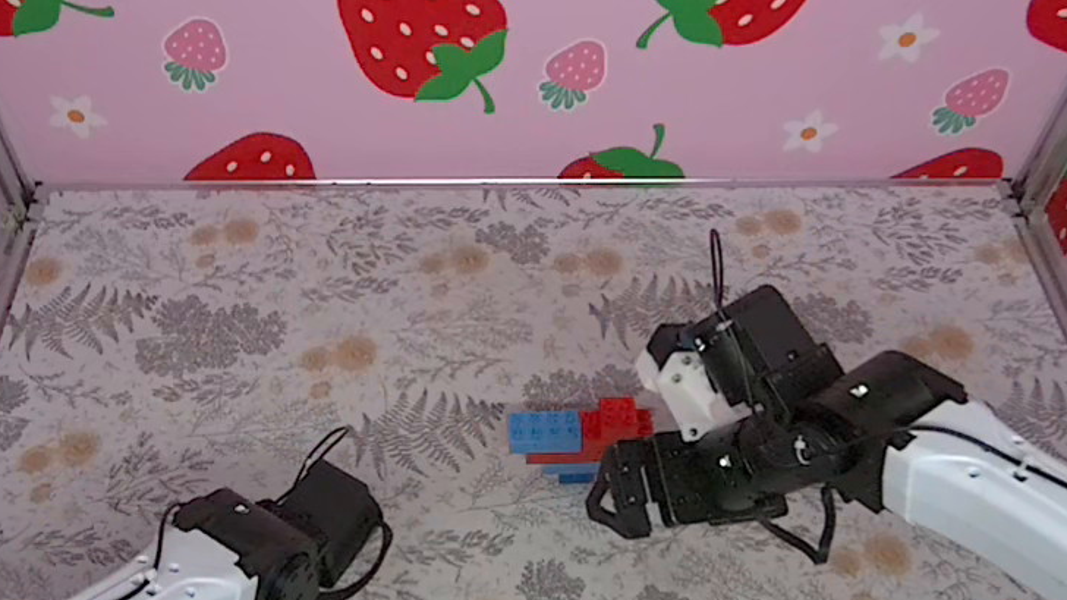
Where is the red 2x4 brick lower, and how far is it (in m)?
(620, 421), 0.924 m
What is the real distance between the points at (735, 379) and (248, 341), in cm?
58.3
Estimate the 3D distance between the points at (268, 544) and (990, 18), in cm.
91.6
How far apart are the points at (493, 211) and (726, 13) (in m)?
0.328
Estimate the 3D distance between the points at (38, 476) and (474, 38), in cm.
61.1
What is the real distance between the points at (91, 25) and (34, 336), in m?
0.325
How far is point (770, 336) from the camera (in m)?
0.660
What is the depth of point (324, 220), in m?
1.212
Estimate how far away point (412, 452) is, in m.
1.019
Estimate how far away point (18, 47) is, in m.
1.128
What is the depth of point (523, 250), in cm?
118.4
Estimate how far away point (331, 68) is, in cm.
114.6
